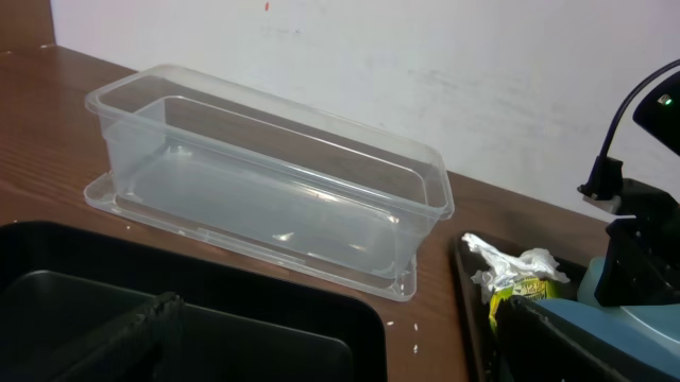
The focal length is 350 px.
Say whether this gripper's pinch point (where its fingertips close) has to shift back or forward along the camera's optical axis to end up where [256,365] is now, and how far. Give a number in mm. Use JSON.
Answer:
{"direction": "forward", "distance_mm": 143}

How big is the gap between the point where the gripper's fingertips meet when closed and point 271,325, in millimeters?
192

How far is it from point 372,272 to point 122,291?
8.33 inches

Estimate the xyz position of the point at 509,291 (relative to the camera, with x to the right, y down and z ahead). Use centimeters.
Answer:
(16.0, 9.5, 33.0)

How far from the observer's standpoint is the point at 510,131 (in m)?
0.585

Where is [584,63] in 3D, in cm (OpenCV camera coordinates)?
(37.0, -19.7, 52.1)

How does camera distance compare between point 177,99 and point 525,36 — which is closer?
point 177,99

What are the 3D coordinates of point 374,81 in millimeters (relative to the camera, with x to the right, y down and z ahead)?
(52, -182, 564)

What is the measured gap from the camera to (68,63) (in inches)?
21.75

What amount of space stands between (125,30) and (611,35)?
2.474 feet

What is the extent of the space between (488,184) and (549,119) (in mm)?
145

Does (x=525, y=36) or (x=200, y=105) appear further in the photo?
(x=525, y=36)

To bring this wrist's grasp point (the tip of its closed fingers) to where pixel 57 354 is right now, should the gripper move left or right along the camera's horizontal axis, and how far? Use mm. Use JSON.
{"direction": "left", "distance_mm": 51}

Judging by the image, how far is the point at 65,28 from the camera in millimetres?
570

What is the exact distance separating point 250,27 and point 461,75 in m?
0.343

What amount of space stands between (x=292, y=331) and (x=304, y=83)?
1.397 ft

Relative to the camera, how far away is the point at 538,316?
0.078 meters

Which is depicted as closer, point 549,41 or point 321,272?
point 321,272

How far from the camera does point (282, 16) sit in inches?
20.82

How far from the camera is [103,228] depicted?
0.299m

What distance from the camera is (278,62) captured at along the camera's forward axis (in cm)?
56.3

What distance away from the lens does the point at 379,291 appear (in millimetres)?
327

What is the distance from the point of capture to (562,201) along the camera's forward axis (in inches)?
25.25

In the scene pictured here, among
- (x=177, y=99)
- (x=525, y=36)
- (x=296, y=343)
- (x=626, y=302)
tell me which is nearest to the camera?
(x=296, y=343)

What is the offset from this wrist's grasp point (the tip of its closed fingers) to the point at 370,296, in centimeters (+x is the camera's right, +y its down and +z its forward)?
(2.7, 6.4, 22.8)

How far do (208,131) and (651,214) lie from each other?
440 millimetres

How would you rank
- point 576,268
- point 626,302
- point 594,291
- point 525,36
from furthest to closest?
point 525,36 → point 576,268 → point 594,291 → point 626,302
